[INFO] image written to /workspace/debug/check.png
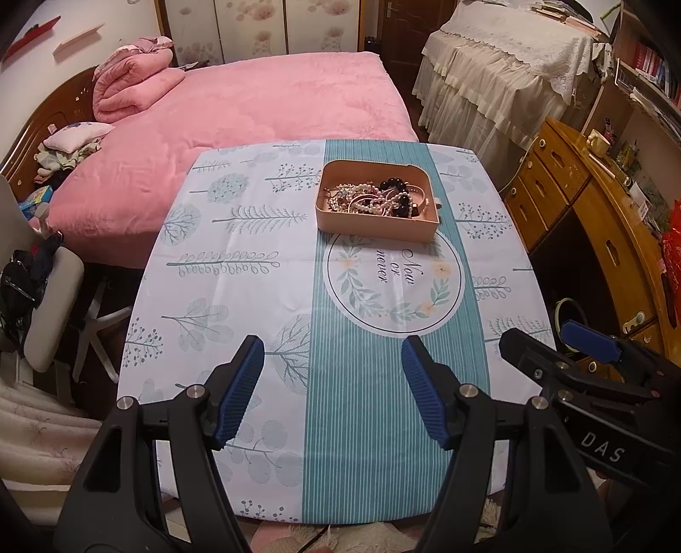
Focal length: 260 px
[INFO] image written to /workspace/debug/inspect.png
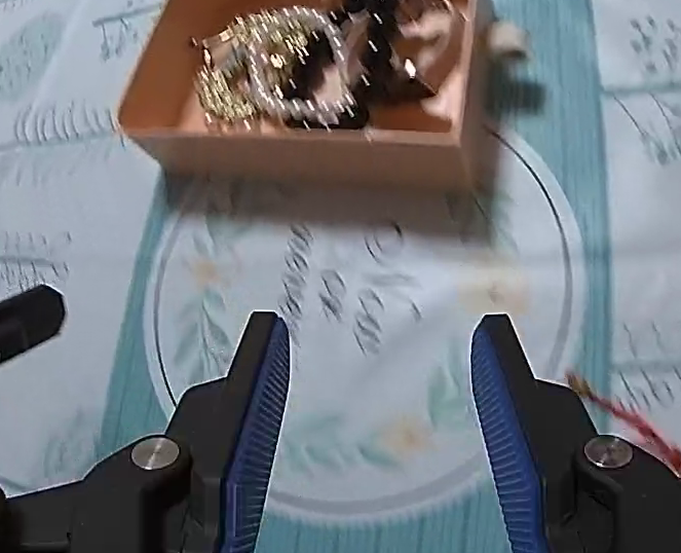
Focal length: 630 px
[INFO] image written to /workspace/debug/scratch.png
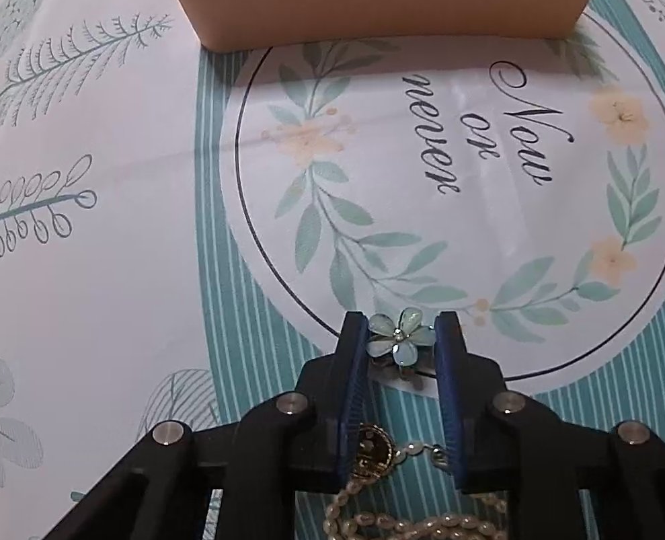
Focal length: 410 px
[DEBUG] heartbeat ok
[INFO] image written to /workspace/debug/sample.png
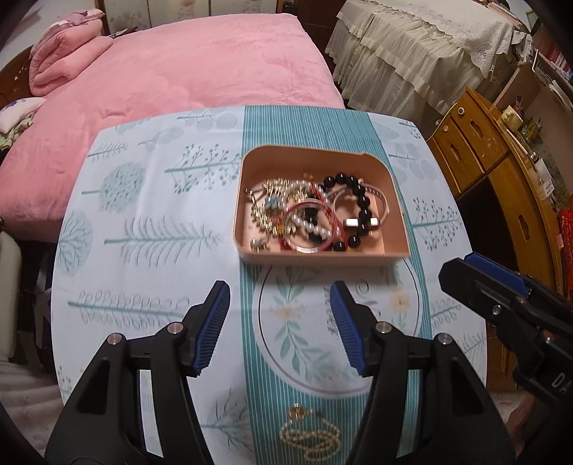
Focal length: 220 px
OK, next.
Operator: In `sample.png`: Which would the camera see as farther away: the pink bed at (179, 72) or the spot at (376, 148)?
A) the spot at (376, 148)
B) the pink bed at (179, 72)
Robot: B
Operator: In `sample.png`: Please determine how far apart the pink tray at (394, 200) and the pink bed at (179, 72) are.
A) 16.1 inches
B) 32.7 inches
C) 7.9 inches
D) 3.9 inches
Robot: B
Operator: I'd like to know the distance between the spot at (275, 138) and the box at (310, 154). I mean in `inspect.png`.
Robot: 0.7 inches
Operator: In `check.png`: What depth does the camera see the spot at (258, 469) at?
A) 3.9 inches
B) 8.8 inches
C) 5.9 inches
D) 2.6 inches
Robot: B
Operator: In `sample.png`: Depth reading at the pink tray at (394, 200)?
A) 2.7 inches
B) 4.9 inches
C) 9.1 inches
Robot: C
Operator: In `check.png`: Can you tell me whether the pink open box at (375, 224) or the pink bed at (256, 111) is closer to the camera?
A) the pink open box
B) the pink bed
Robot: A
